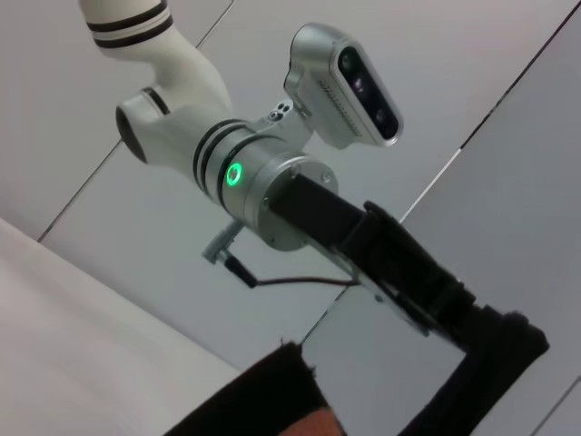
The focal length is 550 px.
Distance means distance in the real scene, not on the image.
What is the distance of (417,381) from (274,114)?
0.432m

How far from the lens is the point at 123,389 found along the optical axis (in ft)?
1.816

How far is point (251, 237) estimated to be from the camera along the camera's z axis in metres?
0.826

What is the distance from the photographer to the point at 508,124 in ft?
2.750

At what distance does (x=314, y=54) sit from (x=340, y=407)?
1.742 feet

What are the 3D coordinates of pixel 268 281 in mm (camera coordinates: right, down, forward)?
(-43, 94, 837)

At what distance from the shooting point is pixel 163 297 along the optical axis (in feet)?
2.657

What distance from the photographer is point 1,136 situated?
0.710 meters

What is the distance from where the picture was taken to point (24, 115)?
71.3cm

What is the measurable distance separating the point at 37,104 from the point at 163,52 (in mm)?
387

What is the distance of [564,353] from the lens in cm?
54.7

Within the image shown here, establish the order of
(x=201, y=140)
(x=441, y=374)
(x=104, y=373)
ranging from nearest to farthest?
1. (x=201, y=140)
2. (x=104, y=373)
3. (x=441, y=374)

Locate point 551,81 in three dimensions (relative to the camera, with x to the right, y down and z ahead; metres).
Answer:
(0.380, -0.206, 0.829)

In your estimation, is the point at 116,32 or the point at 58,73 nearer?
the point at 116,32

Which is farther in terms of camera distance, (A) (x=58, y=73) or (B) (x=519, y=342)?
(A) (x=58, y=73)

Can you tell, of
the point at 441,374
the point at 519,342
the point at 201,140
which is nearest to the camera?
the point at 519,342

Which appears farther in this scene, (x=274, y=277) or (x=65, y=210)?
(x=274, y=277)

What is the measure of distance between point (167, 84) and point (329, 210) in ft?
0.713

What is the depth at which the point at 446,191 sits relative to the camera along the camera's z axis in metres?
0.848

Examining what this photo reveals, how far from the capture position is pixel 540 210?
0.686 m

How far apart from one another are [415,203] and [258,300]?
294 millimetres

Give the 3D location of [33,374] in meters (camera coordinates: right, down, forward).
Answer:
(-0.221, 0.130, 0.466)

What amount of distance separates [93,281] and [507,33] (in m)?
0.723
